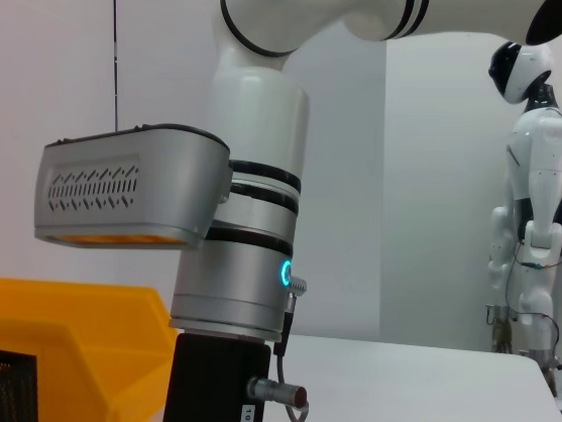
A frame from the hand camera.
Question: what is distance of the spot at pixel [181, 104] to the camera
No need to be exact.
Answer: 36 inches

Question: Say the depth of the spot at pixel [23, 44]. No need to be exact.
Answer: 29 inches

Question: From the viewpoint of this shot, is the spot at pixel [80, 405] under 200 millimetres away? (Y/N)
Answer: N

